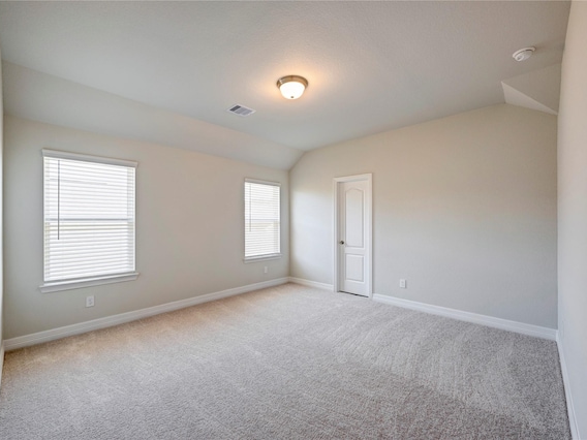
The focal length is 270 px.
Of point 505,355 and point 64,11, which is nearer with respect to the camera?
point 64,11

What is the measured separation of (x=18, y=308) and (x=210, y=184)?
2.83 m

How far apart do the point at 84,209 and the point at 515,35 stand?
4.75 meters

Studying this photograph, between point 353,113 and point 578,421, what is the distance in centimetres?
353

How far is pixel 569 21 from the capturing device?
2037mm

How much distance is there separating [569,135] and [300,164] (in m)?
4.24

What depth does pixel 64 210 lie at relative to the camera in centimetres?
323

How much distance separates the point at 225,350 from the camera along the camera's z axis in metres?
2.93

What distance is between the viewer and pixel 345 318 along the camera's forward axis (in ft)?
12.8

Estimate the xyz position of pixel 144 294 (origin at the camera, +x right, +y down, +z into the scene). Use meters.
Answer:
(-2.13, 1.07, 3.87)

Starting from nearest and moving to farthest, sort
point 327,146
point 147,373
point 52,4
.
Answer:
1. point 52,4
2. point 147,373
3. point 327,146

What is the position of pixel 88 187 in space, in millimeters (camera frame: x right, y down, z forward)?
(-2588, -412, 3414)

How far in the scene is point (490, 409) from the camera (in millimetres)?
2061

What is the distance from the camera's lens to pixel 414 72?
2802mm

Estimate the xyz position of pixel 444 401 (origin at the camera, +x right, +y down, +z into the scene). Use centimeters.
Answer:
(117, 140, 214)

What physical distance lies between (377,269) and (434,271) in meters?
0.89

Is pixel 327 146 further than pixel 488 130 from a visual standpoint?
Yes

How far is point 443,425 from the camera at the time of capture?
190 centimetres

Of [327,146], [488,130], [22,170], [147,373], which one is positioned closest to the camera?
[147,373]

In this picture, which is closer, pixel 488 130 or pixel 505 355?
pixel 505 355

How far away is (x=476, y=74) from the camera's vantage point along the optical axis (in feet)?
9.38

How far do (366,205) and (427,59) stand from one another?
8.60 ft

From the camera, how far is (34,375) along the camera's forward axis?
242cm
